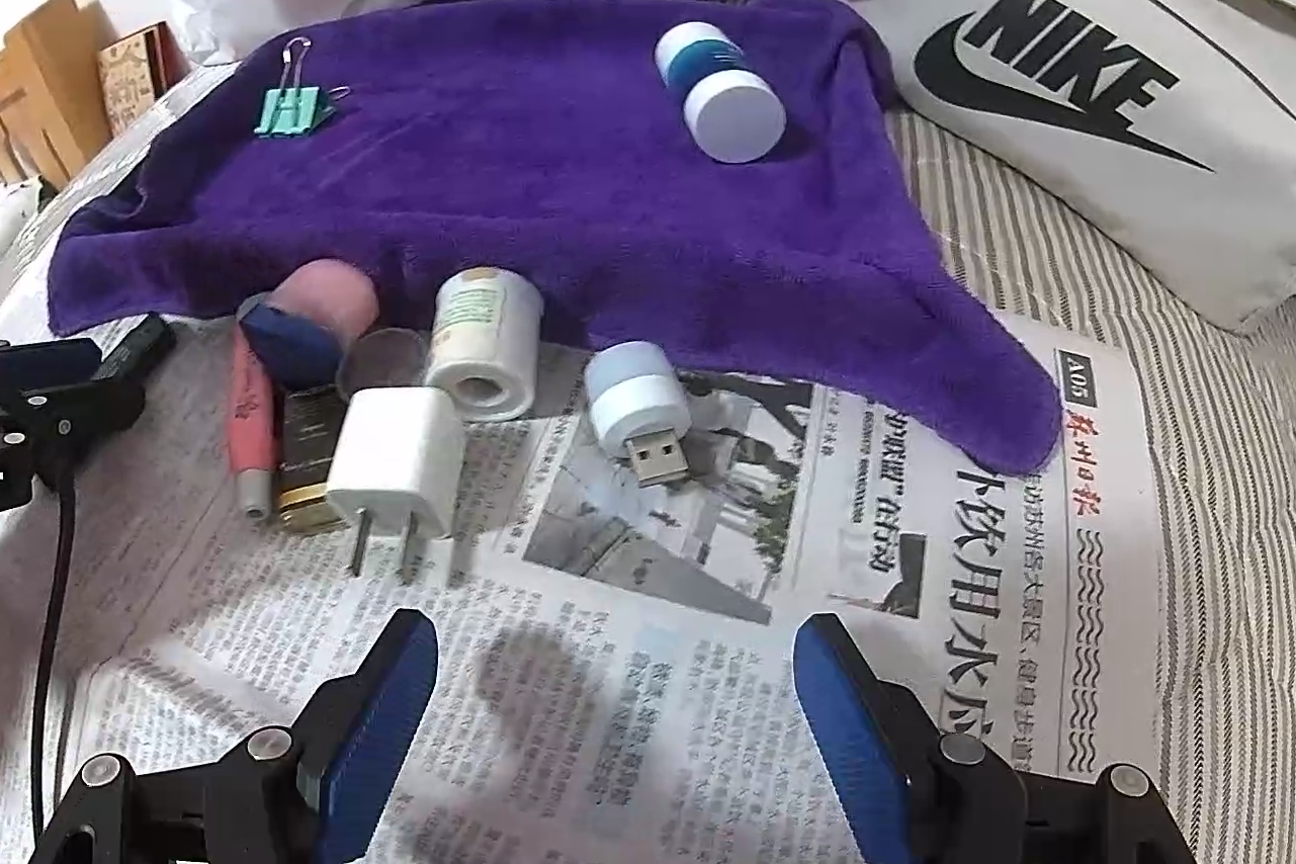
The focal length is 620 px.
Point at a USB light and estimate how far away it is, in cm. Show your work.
Location: (640, 403)
Edge pixels: (622, 344), (656, 484)
Size in the image = √((656 − 622)² + (484 − 344)²) = 144 px
True size ≈ 3.6 cm
Depth = focal length × true size / size in the image = 620 × 3.6 / 144 = 15.5 cm
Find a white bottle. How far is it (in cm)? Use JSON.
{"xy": [484, 342], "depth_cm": 14.7}
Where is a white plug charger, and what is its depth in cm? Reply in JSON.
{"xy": [397, 468], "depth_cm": 13.2}
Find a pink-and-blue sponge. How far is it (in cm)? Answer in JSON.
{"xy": [310, 320], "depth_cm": 15.2}
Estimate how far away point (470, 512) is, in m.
0.153
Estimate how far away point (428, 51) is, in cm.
27.8
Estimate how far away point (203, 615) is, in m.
0.137
